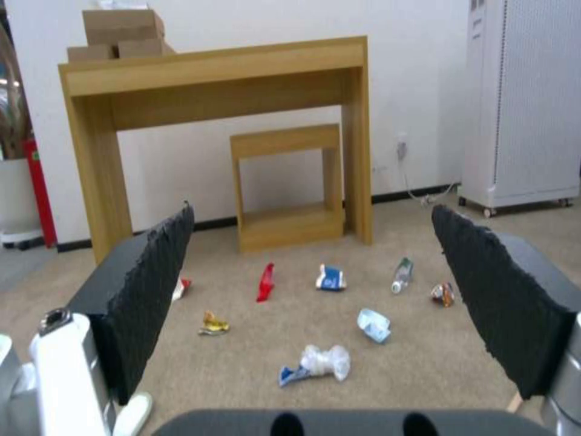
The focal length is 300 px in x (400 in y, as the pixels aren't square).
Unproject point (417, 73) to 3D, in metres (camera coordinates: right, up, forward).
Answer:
(0.893, 0.760, 2.018)

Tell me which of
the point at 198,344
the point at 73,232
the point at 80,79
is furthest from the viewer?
the point at 73,232

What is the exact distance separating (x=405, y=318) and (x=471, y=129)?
122.9 cm

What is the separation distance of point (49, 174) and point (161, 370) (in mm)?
1571

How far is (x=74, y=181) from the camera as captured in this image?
72.18 inches

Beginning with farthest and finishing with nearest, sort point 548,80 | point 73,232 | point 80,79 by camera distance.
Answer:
point 73,232, point 548,80, point 80,79

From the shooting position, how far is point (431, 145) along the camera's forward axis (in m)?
2.116

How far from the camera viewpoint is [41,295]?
4.535 ft

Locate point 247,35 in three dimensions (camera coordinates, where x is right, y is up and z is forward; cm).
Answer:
(-27.5, 87.4, 184.0)

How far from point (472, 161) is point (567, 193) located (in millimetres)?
519

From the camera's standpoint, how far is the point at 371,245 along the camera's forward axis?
1.486m

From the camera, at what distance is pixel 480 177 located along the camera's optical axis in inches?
66.48

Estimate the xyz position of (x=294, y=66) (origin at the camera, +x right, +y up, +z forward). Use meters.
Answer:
(0.016, 0.518, 1.316)

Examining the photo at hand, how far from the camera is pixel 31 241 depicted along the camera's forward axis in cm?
204.9

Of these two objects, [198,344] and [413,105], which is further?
[413,105]

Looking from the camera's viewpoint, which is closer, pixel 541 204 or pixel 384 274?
pixel 384 274

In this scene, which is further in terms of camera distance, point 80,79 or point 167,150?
point 167,150

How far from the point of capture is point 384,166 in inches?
82.62

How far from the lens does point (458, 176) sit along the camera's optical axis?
2.179 meters

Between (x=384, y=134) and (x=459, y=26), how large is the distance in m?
0.756

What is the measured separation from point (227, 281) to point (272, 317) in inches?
13.93

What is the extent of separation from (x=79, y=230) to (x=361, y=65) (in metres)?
1.893

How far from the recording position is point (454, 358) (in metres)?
0.789
